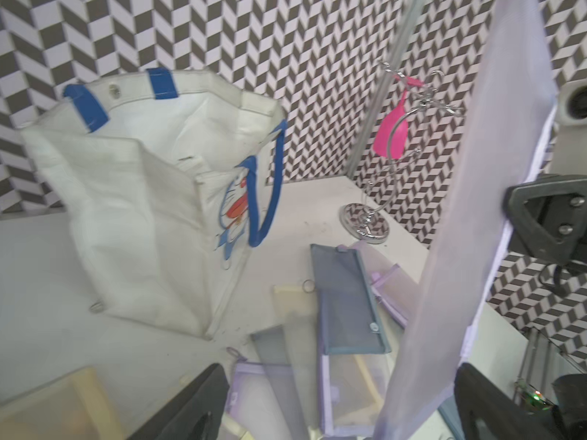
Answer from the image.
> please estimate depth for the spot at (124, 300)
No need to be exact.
14 in
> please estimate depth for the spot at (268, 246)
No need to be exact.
21 in
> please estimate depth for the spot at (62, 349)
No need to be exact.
13 in
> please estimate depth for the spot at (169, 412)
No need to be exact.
3 in
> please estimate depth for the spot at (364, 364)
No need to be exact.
15 in
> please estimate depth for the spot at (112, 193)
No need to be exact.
11 in
